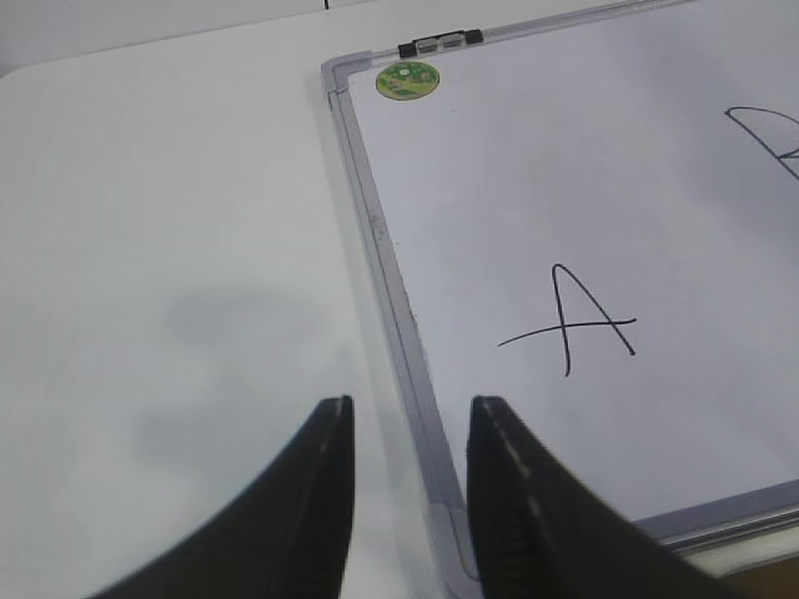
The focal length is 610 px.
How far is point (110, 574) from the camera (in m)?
0.32
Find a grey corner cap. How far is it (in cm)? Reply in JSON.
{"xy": [337, 71], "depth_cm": 59.0}
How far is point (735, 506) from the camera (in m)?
0.32
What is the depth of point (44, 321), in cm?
42.9
